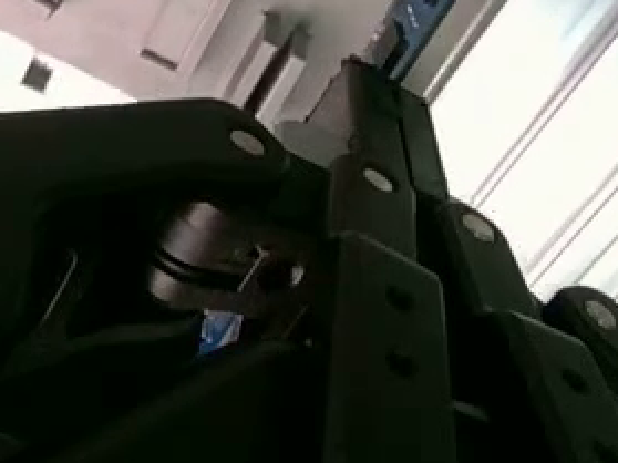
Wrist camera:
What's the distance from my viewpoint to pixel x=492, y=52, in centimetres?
The camera is 29.7 cm from pixel x=492, y=52.
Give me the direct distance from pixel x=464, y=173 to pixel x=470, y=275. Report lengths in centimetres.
Roughly 21.1 cm in a straight line.
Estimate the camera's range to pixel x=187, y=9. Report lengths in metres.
Depth: 0.274 m.
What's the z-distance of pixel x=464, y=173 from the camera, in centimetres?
It's roughly 32.2 cm from the lens.
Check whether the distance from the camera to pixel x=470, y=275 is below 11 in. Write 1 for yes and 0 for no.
1
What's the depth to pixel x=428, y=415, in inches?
About 3.2 in.
